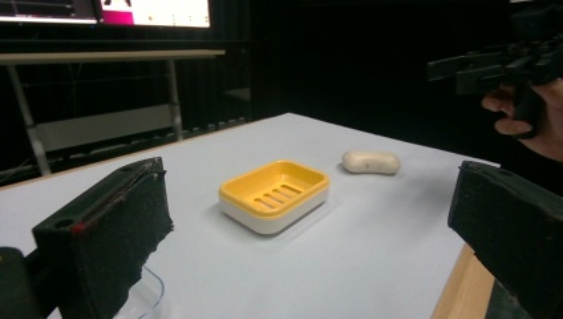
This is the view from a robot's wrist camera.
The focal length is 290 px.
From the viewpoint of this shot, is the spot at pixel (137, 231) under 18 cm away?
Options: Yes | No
Yes

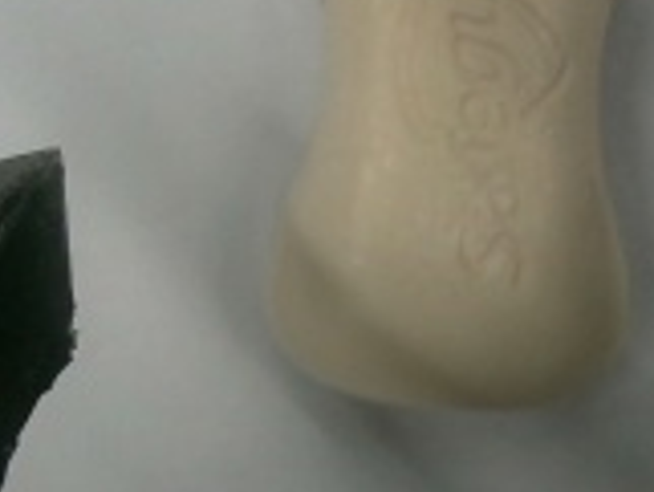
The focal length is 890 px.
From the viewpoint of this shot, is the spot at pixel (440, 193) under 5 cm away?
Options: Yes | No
No

